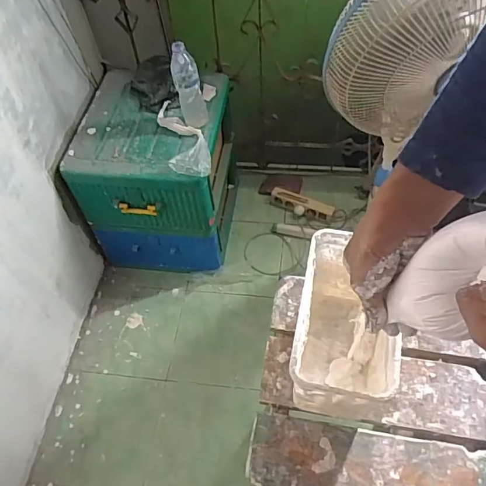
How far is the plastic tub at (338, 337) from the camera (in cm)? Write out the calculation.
Edge pixels: (348, 232), (318, 413)
Actual size ~ 22.8 cm
Size in pixels = sqrt((348 - 318)**2 + (413 - 232)**2) = 183 px
Focal length ~ 460 px
Distance = focal length * actual size / size in pixels = 460 * 22.8 / 183 = 57.3 cm
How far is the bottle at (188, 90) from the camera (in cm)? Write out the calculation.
Edge pixels: (177, 41), (198, 128)
Actual size ~ 23.1 cm
Size in pixels = sqrt((198 - 177)**2 + (128 - 41)**2) = 89 px
Distance = focal length * actual size / size in pixels = 460 * 23.1 / 89 = 119.4 cm
